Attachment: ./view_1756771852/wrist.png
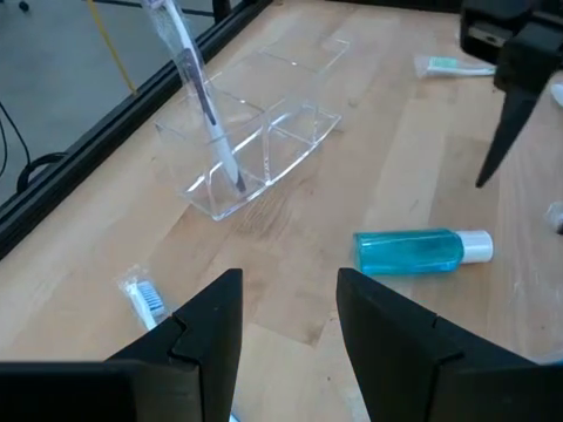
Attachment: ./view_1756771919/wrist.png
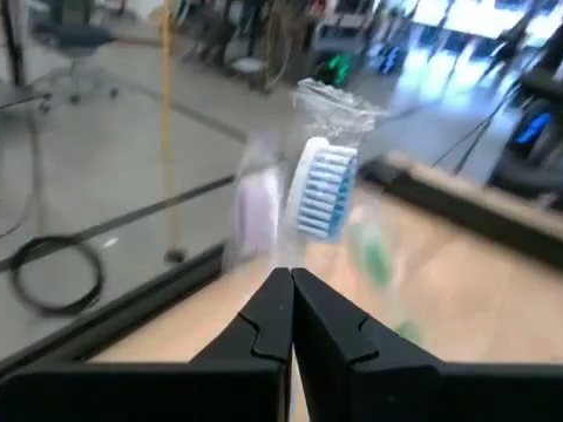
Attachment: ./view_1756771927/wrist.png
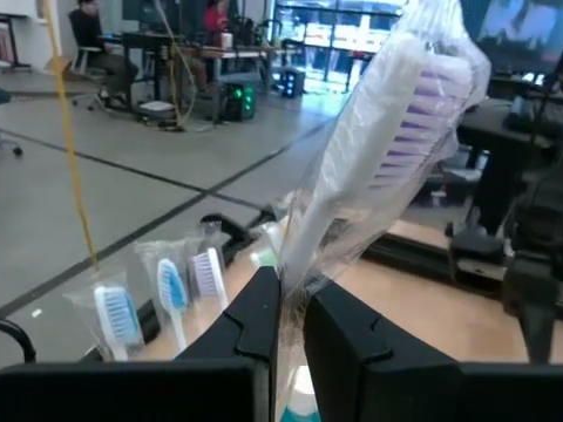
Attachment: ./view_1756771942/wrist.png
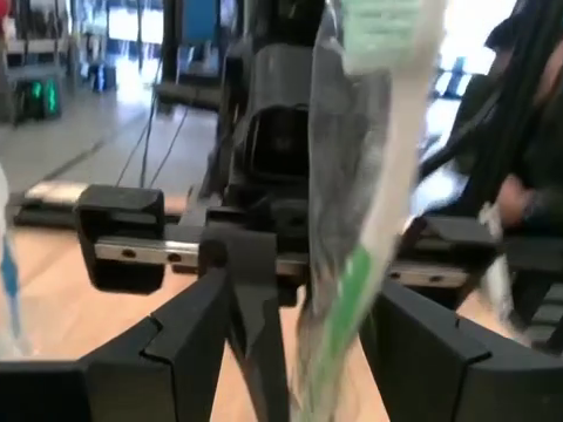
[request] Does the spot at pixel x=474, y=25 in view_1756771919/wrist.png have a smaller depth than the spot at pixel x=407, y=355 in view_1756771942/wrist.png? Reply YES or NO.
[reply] NO
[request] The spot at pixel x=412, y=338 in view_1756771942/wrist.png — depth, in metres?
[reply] 0.075
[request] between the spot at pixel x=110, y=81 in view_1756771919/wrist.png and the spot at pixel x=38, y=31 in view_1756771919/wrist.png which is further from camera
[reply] spot at pixel x=110, y=81 in view_1756771919/wrist.png
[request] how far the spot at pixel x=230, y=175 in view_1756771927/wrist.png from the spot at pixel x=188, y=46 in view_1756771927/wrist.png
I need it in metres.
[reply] 1.972
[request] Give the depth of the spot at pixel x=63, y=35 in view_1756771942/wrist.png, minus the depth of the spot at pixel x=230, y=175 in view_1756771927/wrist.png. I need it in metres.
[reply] 1.148
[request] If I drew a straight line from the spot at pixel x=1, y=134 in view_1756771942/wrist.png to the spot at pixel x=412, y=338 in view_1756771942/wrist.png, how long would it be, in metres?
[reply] 4.523
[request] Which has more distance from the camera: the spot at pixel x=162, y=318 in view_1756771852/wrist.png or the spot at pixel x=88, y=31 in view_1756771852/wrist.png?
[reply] spot at pixel x=88, y=31 in view_1756771852/wrist.png
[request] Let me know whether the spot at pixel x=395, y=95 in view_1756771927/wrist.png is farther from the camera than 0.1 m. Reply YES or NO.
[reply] NO
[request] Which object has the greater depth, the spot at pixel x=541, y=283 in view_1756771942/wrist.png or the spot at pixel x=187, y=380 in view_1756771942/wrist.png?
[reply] spot at pixel x=541, y=283 in view_1756771942/wrist.png
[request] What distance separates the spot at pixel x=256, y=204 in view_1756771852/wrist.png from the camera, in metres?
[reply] 0.320
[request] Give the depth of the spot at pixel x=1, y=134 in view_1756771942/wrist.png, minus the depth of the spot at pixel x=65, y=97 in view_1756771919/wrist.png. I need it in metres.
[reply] 0.583
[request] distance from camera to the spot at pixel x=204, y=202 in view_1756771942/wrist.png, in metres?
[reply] 0.653
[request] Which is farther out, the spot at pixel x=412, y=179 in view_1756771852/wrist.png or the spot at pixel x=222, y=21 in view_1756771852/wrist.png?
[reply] spot at pixel x=222, y=21 in view_1756771852/wrist.png
